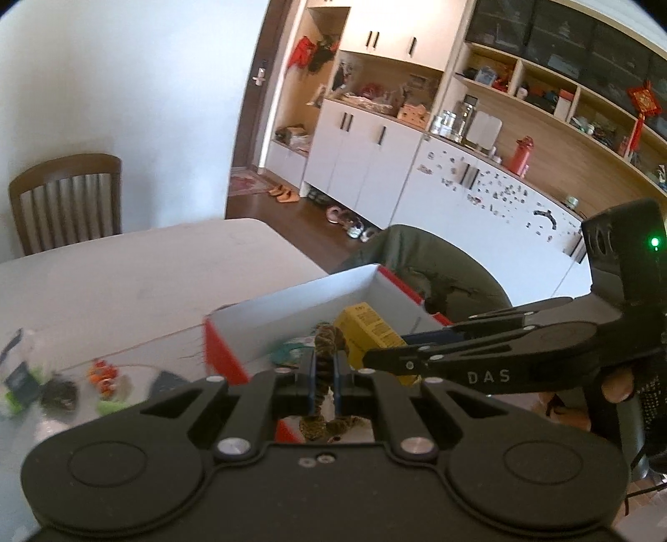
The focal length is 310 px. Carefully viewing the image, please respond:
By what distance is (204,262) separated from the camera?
53.4 cm

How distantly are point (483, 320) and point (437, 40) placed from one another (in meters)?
2.169

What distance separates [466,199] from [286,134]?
188.9 cm

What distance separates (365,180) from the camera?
2.261 metres

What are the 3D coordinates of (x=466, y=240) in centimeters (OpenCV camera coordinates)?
(88.0, -27.5, 182.4)

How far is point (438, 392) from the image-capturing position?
84 mm

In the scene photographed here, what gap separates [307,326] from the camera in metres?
0.438

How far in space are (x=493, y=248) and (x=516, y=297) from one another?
0.334 meters

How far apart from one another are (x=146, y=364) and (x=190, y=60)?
1139mm

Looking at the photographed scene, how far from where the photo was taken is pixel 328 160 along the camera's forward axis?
2.461m

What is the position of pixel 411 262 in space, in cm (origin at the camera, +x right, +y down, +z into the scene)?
(23.4, -6.2, 85.2)

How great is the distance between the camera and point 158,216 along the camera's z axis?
121.3 centimetres

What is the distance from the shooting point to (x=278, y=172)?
116.91 inches

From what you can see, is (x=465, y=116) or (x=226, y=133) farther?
(x=465, y=116)

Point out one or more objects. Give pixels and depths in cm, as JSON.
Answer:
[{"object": "pale table", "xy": [125, 271], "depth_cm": 45.4}, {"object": "yellow carton", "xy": [369, 329], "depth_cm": 21.5}, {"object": "wooden chair", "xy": [67, 200], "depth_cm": 79.5}]

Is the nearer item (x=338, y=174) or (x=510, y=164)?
(x=510, y=164)

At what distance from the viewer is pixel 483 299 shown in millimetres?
720
